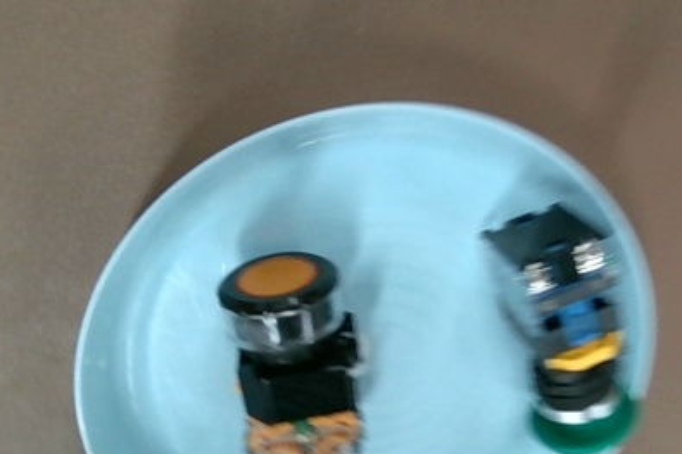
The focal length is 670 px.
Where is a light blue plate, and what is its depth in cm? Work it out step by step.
Location: (387, 190)
Opposite edges: (80, 426), (649, 284)
Span in the image = sqrt((649 - 80)^2 + (426 - 284)^2) = 586 px
Real span ≈ 18.3 cm
Distance = focal length * real span / span in the image = 670 * 18.3 / 586 = 20.9 cm
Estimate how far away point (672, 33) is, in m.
0.21
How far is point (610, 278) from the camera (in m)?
0.20
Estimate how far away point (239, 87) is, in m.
0.19
